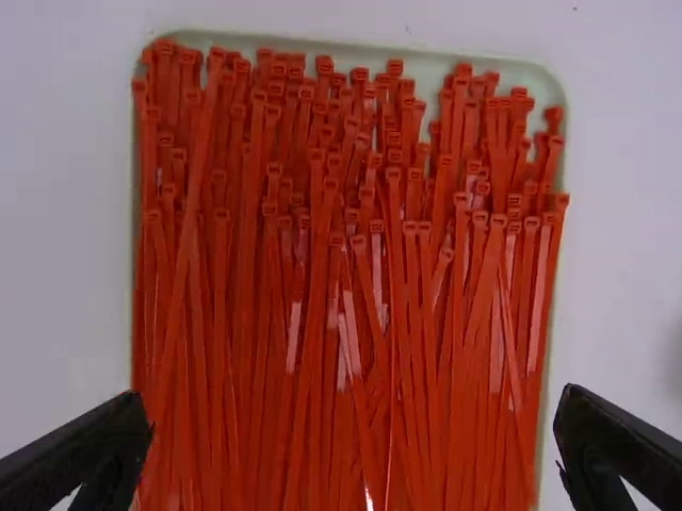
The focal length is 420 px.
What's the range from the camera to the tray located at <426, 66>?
25.5 centimetres
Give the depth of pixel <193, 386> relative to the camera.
24.7 centimetres
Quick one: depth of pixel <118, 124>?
23.6 centimetres
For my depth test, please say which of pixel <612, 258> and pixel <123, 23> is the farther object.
pixel <612, 258>
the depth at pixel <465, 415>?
26.9 centimetres
